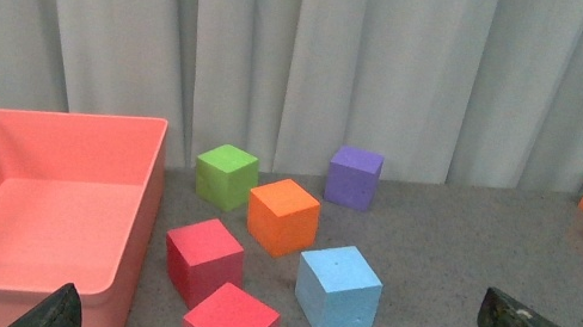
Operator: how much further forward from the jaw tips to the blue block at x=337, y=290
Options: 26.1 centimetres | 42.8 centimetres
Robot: 26.1 centimetres
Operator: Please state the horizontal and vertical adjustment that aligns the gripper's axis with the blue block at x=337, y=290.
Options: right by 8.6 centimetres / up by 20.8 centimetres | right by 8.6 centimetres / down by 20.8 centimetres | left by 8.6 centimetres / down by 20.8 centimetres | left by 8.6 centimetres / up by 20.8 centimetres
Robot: right by 8.6 centimetres / down by 20.8 centimetres
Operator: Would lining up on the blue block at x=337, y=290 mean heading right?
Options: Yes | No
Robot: Yes
